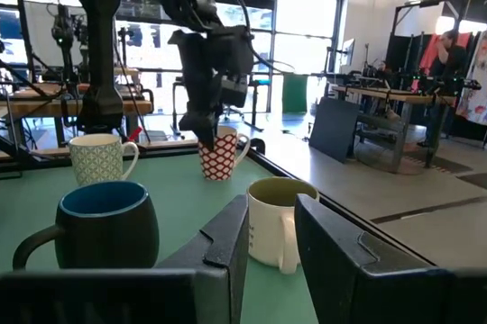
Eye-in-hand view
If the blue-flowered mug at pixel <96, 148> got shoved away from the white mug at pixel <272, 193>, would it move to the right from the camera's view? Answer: no
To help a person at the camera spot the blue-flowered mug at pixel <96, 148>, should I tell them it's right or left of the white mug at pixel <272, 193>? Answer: left
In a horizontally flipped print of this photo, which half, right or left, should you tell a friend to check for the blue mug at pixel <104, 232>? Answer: right
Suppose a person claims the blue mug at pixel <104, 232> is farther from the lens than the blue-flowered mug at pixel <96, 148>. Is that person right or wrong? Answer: wrong
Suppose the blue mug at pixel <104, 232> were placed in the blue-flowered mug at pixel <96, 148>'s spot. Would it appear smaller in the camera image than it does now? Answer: yes
